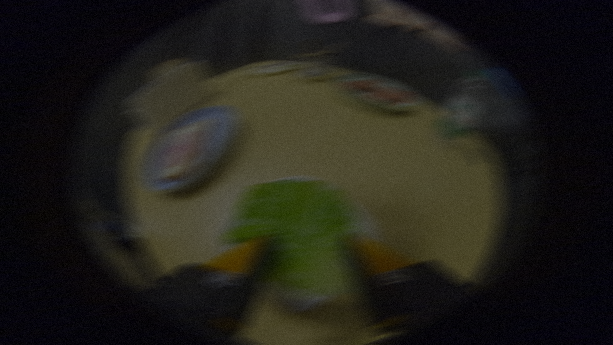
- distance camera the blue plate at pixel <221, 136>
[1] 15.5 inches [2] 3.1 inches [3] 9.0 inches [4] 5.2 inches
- [3]
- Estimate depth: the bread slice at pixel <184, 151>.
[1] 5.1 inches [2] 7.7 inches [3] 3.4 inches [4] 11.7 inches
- [2]
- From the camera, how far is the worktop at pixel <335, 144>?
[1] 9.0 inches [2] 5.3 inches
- [1]
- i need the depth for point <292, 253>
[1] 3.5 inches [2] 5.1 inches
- [2]
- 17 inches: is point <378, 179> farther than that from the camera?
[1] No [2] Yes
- [1]
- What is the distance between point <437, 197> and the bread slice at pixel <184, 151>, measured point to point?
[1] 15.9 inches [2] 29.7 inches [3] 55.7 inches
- [1]
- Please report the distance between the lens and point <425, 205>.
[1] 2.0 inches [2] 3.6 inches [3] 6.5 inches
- [3]
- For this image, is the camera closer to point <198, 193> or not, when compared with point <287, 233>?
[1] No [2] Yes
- [1]
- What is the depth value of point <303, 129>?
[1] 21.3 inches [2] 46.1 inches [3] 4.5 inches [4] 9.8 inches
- [4]
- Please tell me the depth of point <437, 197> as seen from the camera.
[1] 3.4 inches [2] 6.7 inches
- [2]
